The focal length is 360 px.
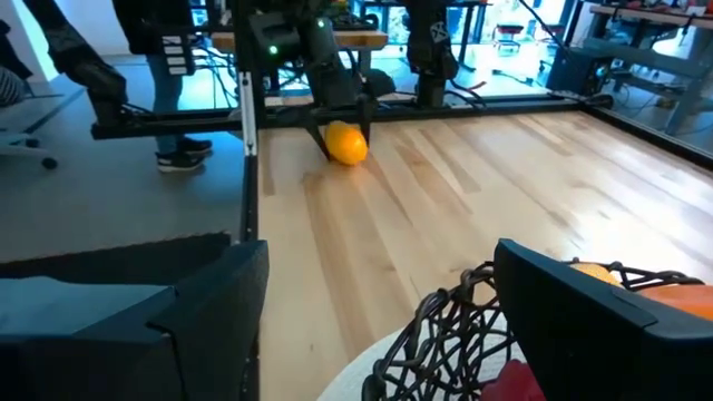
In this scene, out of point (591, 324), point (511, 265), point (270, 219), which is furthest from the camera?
point (270, 219)

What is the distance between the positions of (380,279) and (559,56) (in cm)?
400.3

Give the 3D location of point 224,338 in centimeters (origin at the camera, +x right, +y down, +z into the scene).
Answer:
(-2.8, 2.9, 7.7)

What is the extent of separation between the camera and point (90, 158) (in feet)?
7.943

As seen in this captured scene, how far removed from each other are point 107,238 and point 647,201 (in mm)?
2047

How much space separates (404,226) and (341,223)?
0.261 feet

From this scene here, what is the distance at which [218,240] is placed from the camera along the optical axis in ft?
5.654

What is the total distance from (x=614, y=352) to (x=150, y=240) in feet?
6.537

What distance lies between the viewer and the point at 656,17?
124.79 inches

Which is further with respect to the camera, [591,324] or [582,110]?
[582,110]

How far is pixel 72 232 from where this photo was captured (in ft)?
5.878

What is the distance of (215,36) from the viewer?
1564 millimetres

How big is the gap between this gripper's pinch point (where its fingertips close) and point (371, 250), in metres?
0.309

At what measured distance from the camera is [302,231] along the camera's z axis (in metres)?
0.442

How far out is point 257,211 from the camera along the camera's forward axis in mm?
474

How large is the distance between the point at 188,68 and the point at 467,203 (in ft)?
5.355

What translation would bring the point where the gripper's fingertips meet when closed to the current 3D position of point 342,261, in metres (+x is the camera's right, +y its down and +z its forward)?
(-0.025, 0.048, 0.290)

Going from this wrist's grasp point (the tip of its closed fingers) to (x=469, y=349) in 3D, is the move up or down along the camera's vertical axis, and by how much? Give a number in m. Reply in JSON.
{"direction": "down", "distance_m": 0.082}

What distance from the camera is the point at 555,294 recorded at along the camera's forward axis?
7.9 cm

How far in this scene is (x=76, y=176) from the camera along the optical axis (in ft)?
7.309

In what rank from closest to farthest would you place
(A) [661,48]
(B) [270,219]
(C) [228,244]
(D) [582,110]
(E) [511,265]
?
(E) [511,265] < (B) [270,219] < (D) [582,110] < (C) [228,244] < (A) [661,48]

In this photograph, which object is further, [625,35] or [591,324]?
[625,35]

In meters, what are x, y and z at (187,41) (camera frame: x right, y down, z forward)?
(-0.765, -0.722, 1.644)

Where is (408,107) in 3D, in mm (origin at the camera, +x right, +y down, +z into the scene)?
(112, -197, 772)

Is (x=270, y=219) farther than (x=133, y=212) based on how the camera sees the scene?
No

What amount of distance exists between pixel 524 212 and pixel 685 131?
3849 millimetres

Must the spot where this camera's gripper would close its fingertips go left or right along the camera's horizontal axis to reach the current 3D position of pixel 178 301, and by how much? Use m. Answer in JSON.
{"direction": "left", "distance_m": 0.044}
